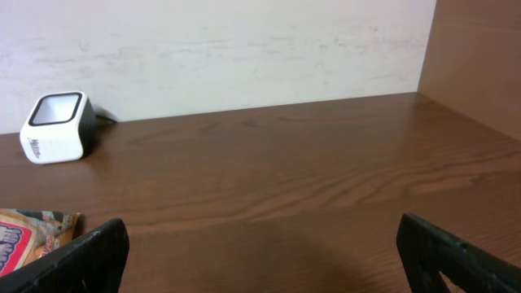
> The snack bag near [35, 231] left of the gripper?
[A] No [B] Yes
B
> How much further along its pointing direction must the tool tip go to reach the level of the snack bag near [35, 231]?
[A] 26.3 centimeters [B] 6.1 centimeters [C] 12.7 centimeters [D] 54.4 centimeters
C
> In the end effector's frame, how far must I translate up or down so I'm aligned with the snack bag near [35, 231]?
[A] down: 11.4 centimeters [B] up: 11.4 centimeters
A
